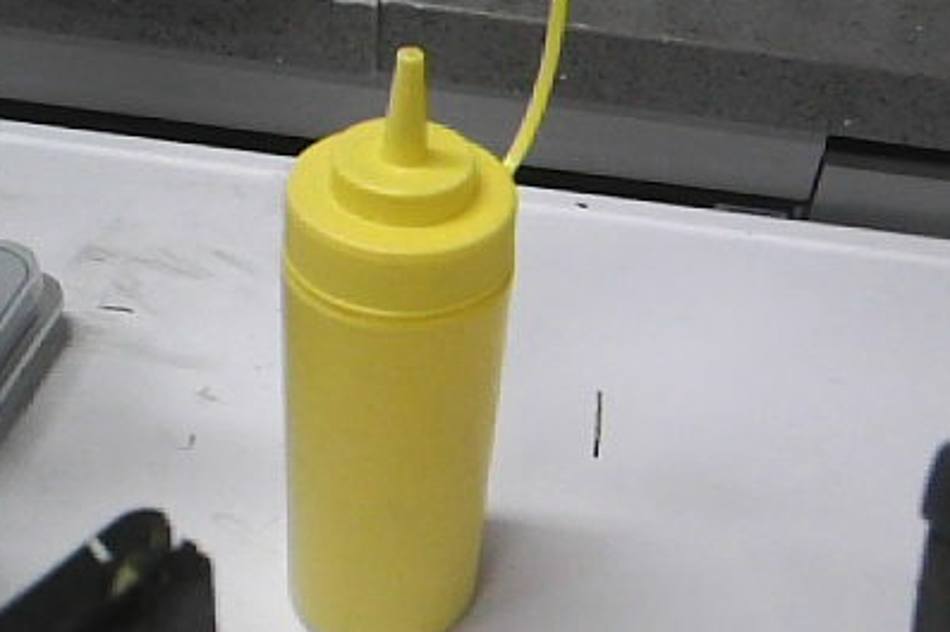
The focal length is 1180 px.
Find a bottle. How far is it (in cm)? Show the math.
Position in the image: (400, 207)
Edge pixels: (286, 247), (509, 289)
Apparent size = √((509 − 286)² + (289 − 247)²) = 227 px
Real size ≈ 5.9 cm
Distance from the camera = focal length × real size ÷ apparent size = 1180 × 5.9 ÷ 227 = 30.7 cm
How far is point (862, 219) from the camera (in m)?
0.612
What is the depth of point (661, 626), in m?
0.402
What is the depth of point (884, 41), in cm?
56.9
